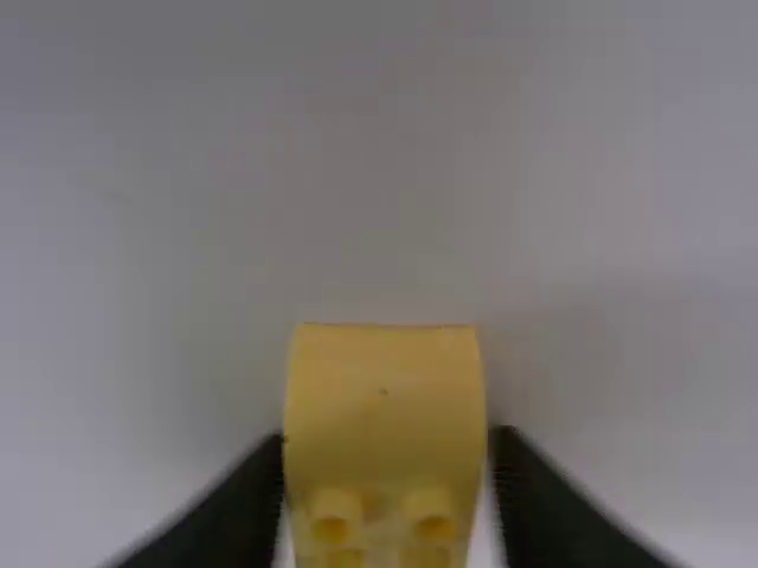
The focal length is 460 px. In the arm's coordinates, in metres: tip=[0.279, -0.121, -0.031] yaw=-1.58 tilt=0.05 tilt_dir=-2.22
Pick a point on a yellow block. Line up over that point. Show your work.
Yellow block: at (386, 410)
Going straight down, the gripper lands at: (391, 456)
Error right in the picture ≈ -0.001 m
Error up in the picture ≈ 0.024 m
Picture right, in the arm's axes = (cos(yaw), sin(yaw)) = (cos(-1.58), sin(-1.58)) = (-0.009, -1.000)
Picture up, in the arm's axes = (-sin(yaw), cos(yaw)) = (1.000, -0.009)
Move = error right × picture right + error up × picture up = -0.001 × (-0.009, -1.000) + 0.024 × (1.000, -0.009) = (0.024, 0.001) m
Target = tip + move = (0.279, -0.121) + (0.024, 0.001) = (0.303, -0.120) m
Distance to move = √(0.024² + 0.001²) = 0.024 m
Lined up already (within 0.02 m)? 0.024 ≥ 0.02, so no
